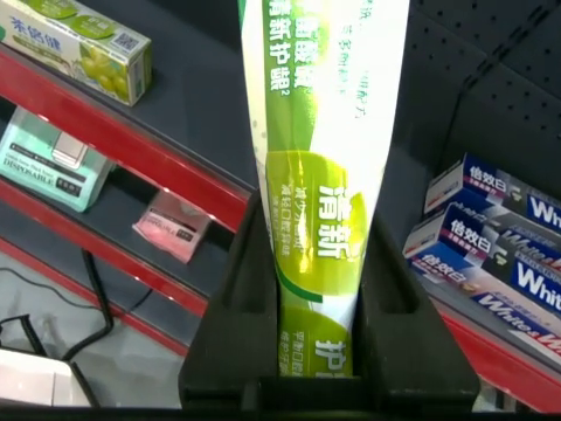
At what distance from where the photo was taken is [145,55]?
1.010 feet

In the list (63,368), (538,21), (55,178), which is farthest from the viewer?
(63,368)

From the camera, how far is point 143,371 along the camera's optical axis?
1089 mm

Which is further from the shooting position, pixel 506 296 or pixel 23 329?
pixel 23 329

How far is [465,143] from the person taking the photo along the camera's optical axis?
445mm

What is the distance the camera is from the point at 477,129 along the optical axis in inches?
18.35

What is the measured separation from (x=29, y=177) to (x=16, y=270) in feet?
1.891

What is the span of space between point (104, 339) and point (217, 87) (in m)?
0.978

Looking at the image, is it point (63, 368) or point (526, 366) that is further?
point (63, 368)

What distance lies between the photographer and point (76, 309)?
1089 mm

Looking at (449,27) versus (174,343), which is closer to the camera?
(449,27)

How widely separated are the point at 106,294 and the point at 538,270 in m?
0.984

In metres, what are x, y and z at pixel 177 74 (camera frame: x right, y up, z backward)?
(-0.098, 0.127, -0.360)

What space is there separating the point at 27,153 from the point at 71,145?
7.6cm

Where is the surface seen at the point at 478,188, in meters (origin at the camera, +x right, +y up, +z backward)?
(0.171, 0.019, -0.340)

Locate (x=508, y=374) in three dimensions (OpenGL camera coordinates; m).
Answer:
(0.203, -0.146, -0.348)

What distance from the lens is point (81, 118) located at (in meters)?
0.329

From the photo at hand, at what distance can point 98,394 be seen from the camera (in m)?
1.046

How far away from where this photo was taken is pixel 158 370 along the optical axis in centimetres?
109.7

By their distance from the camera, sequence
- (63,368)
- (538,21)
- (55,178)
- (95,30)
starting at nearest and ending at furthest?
(95,30), (538,21), (55,178), (63,368)

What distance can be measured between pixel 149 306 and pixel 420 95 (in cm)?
87.0

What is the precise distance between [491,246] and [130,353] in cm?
105.9

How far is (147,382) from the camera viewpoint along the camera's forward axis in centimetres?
108.5
